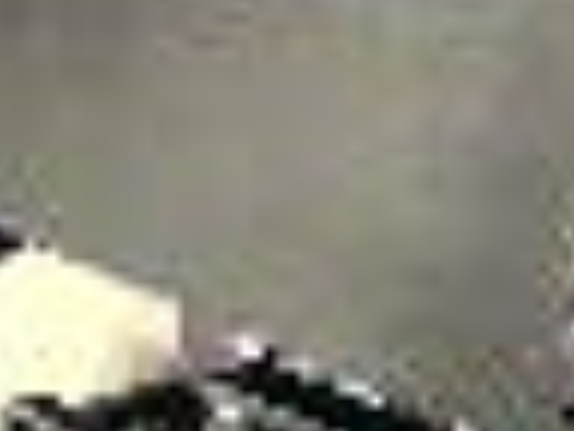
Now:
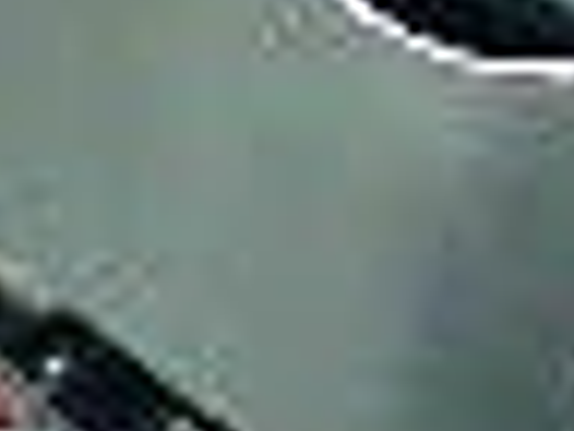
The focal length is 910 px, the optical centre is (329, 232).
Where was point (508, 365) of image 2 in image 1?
[504, 161]
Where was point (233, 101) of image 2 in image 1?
out of view
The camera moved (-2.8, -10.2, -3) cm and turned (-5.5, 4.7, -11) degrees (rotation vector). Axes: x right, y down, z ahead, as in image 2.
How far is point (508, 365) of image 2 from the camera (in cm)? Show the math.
Match in image 1: (504, 161)
Lens distortion: small
Without the rotation = (504, 161) rotated by (5.5, -4.7, 11) degrees = (448, 102)
Disparity in y = 102 - 365 = -263 px
Pixels from centre = 102 - 232 = -130 px
Depth = (focal length * move down - pixels from centre * move ahead) / disparity = (910 * (-10.2) - (-130) * (-3)) / (-263) = (-9282 - 390) / (-263) = -9672 / (-263) = 36.8 cm
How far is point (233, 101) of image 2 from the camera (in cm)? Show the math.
Match in image 1: out of view, so can't triangulate
Depth by eye ≈ 41.7 cm
